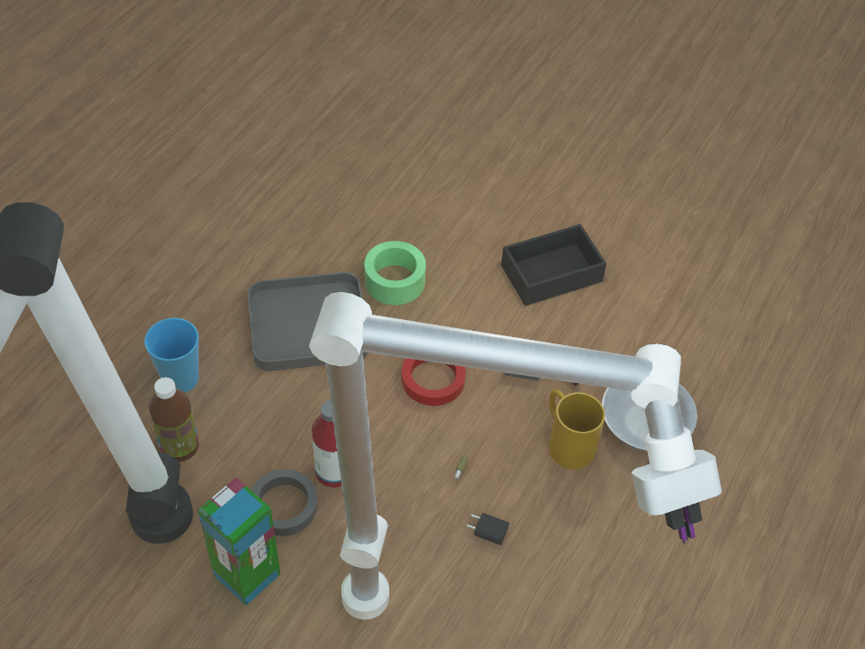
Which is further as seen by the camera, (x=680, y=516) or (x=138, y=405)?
(x=138, y=405)

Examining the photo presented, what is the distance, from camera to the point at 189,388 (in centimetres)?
198.7

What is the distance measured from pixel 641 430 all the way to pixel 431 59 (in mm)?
974

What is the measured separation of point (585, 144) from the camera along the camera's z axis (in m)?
2.379

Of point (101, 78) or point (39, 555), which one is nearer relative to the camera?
point (39, 555)

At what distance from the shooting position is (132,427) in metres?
1.620

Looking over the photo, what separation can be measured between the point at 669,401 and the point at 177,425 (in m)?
0.796

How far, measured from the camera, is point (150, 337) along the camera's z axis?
1.934 metres

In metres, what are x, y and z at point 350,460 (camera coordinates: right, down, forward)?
(-0.097, 0.161, 1.431)

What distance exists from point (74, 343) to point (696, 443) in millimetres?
1018

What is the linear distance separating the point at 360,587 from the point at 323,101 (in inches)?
43.45

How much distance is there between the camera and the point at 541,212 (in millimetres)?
2264

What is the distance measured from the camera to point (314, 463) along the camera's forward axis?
187.3 centimetres

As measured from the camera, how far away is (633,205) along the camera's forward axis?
228.3 cm

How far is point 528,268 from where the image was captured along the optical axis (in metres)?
2.174

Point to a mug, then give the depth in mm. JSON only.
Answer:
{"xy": [576, 417], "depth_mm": 1937}

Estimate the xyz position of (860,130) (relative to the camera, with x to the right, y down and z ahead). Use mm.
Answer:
(864, -393, 2431)

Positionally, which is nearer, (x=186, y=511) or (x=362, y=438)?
(x=362, y=438)

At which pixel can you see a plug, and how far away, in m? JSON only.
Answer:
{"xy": [490, 528], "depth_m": 1.833}
